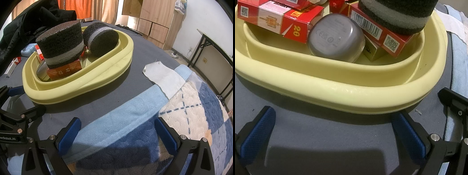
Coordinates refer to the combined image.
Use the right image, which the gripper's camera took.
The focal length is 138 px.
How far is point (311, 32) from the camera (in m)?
0.117
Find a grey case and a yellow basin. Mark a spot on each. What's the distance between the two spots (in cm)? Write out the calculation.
Grey case: pixel (336, 38), depth ≈ 10.7 cm
Yellow basin: pixel (334, 86), depth ≈ 8.1 cm
Gap in the image plane ≈ 3.5 cm
Depth gap = 10.7 - 8.1 = 2.6 cm
Total distance = sqrt(gap in the image plane^2 + depth gap^2) = sqrt(3.5^2 + 2.6^2) = 4.4 cm
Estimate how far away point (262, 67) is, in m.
0.089
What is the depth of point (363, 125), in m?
0.103
